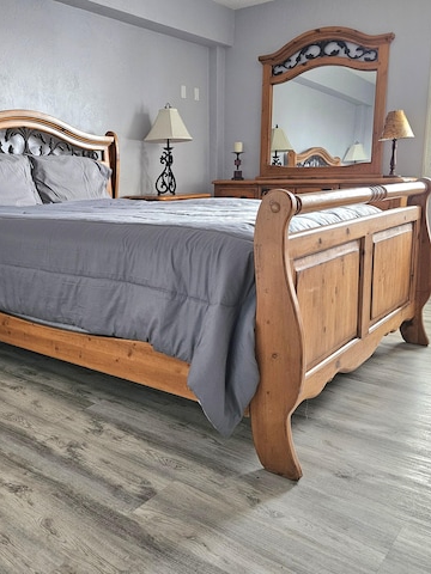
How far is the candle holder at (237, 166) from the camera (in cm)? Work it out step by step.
Edge pixels: (237, 152), (237, 180)
True size ~ 27.6 cm
Apparent size = 180 - 152 = 28 px
Focal length ~ 530 px
Depth = focal length * true size / apparent size = 530 * 27.6 / 28 = 522.4 cm
